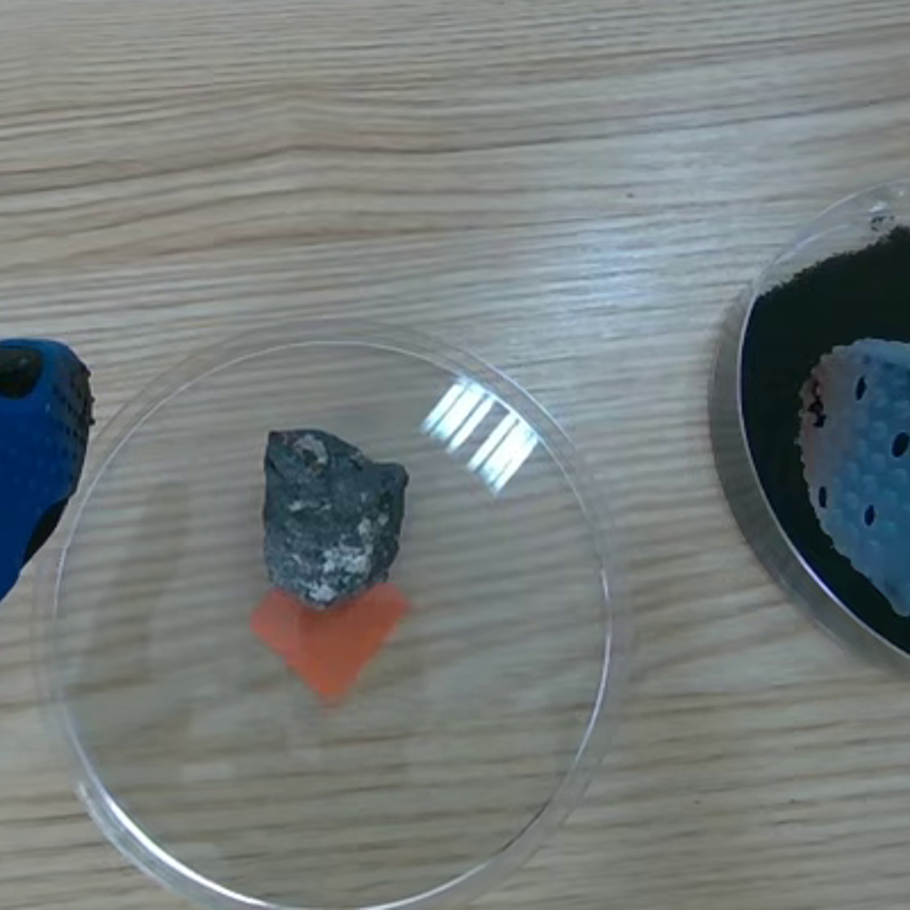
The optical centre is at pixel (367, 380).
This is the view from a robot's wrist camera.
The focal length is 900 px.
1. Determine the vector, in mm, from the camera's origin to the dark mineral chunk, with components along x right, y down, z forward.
(-6, 19, 141)
